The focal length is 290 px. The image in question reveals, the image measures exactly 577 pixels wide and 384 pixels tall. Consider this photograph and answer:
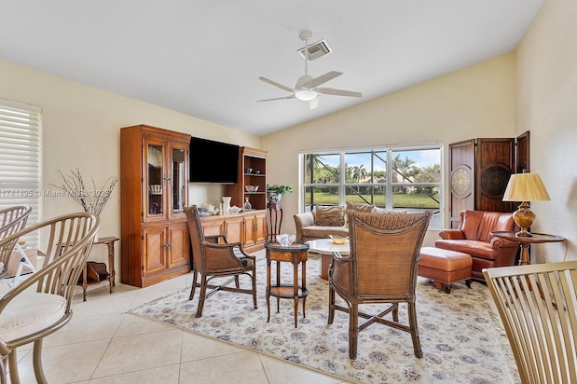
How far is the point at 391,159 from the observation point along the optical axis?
231 inches

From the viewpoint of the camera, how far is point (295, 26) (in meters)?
3.10

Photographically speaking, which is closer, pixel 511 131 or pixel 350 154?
pixel 511 131

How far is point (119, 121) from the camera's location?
12.7ft

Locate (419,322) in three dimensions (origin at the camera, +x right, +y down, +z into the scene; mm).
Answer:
(1227, 1215, 2746)

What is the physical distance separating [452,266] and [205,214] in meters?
3.55

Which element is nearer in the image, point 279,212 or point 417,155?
point 417,155

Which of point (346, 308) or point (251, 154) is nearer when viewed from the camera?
point (346, 308)

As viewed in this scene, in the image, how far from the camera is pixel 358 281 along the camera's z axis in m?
2.15

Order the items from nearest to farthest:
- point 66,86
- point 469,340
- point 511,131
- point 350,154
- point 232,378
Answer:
1. point 232,378
2. point 469,340
3. point 66,86
4. point 511,131
5. point 350,154

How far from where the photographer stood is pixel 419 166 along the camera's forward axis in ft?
18.5

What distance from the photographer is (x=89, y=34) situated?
2.66 metres

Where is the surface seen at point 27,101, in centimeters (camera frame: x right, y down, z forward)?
(-268, -93, 302)

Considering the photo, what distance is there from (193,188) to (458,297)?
417 cm

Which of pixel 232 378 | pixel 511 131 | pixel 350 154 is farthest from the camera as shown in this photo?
pixel 350 154

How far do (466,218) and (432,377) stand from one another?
3289 mm

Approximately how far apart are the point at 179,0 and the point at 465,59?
4452 millimetres

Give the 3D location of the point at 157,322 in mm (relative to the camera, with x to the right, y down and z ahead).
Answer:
(-1218, 1214, 2740)

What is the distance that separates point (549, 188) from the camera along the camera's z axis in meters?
3.59

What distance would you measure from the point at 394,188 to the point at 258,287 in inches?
140

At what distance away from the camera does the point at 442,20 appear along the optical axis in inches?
137

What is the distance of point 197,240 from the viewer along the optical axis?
2.98m

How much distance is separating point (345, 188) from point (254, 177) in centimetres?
199
